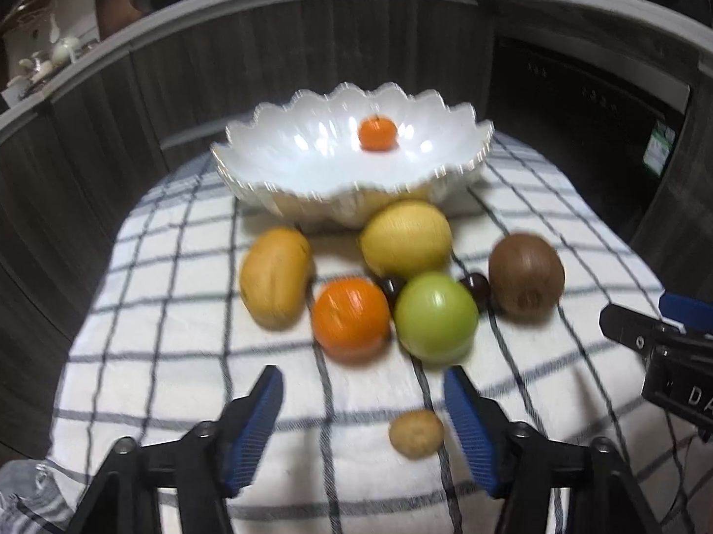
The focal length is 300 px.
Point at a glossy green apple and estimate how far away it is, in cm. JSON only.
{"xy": [436, 316], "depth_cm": 15.0}
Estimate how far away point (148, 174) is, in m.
0.716
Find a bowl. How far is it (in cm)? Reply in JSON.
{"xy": [269, 166], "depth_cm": 31.1}
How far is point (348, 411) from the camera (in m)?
0.158
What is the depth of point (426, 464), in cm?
13.6
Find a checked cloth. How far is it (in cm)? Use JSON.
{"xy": [180, 401], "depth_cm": 15.8}
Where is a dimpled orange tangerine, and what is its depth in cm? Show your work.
Position in the image: (351, 319)
Endpoints: (311, 320), (391, 320)
Size in pixels = 391 − 311 = 80 px
Real size ≈ 4.4 cm
Depth = focal length × real size / size in pixels = 300 × 4.4 / 80 = 16.5 cm
